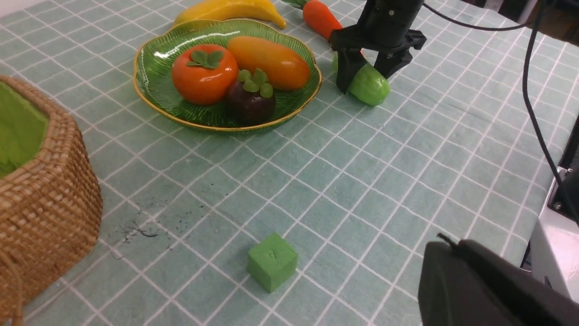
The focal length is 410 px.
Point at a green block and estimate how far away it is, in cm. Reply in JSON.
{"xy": [272, 261], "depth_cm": 37.8}
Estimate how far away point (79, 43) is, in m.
0.652
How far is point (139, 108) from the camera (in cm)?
55.9
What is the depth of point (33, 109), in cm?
37.2
